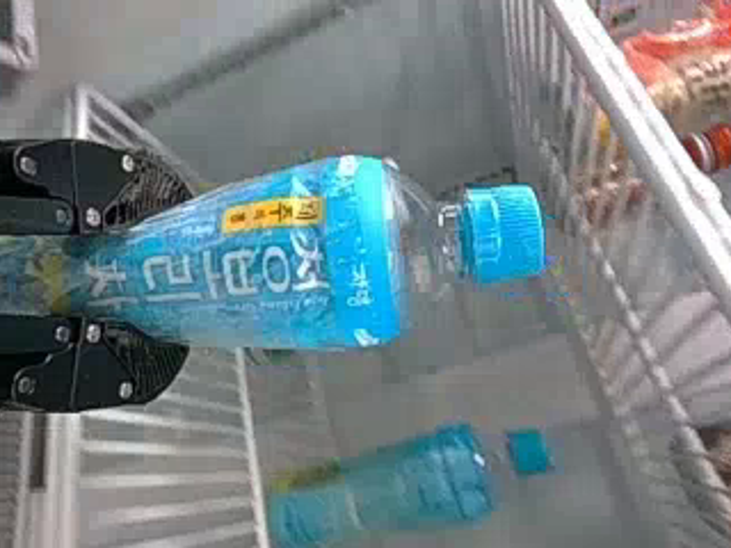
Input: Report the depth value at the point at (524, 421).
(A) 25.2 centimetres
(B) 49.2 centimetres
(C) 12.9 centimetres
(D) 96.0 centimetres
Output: B
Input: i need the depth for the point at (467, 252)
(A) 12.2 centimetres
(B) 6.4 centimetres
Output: A
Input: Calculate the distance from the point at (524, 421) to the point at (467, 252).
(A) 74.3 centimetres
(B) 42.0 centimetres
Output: B
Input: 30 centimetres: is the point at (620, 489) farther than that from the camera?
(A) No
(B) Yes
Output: B
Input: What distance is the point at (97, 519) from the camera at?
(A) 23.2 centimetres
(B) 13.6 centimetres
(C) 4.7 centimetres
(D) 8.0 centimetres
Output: A
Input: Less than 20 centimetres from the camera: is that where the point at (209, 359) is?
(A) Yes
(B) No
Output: B
